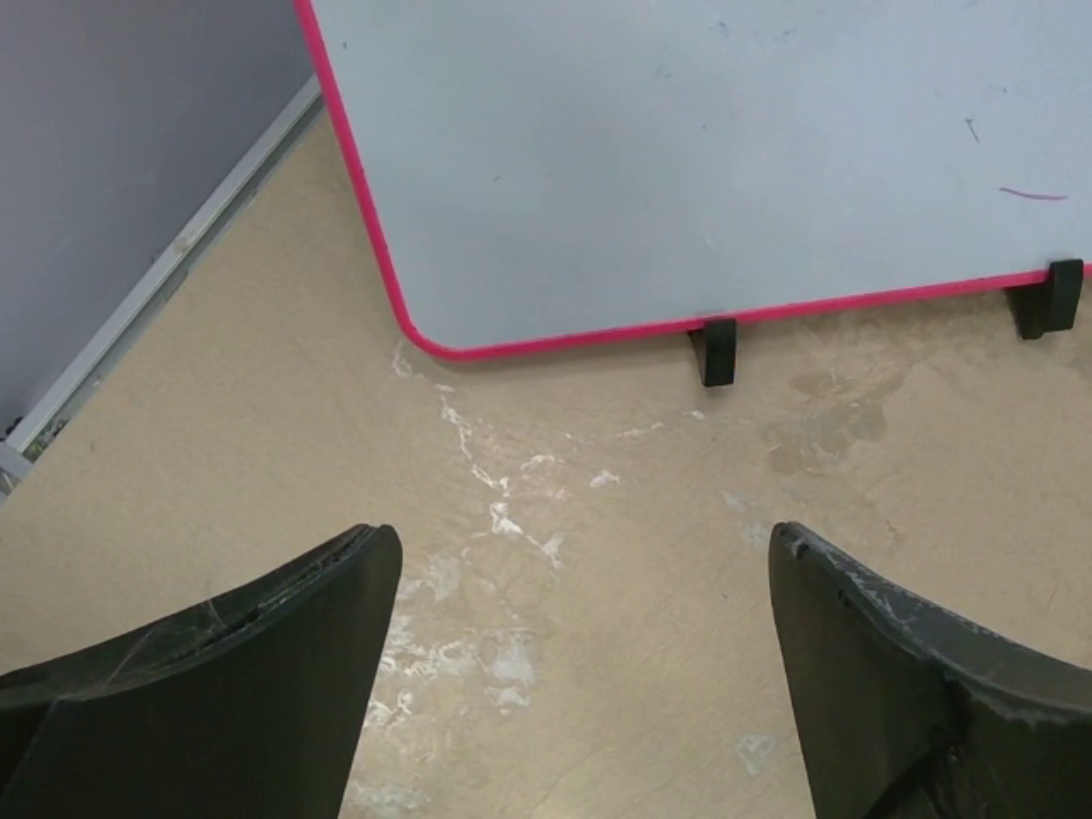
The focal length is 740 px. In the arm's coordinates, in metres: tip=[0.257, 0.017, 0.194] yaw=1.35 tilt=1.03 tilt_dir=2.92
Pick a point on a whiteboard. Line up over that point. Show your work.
Whiteboard: pixel (640, 166)
Where the gripper would land: (595, 555)
Error right in the picture: about 0.016 m
Error up in the picture: about 0.143 m
Picture right, in the arm's axes = (cos(yaw), sin(yaw)) = (cos(1.35), sin(1.35)) = (0.219, 0.976)
Picture up, in the arm's axes = (-sin(yaw), cos(yaw)) = (-0.976, 0.219)
Move = error right * picture right + error up * picture up = 0.016 * (0.219, 0.976) + 0.143 * (-0.976, 0.219) = (-0.136, 0.047) m
Target = tip + move = (0.257, 0.017) + (-0.136, 0.047) = (0.121, 0.064) m
Distance to move = sqrt((-0.136)^2 + 0.047^2) = 0.144 m
Lined up already (within 0.02 m)? 0.144 >= 0.02, so no
